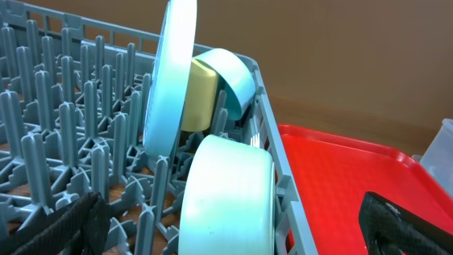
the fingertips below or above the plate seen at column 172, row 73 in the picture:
below
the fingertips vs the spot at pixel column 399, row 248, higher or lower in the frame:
higher
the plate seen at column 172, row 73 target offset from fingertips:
left by 0.05 meters, up by 0.01 meters, forward by 0.14 meters
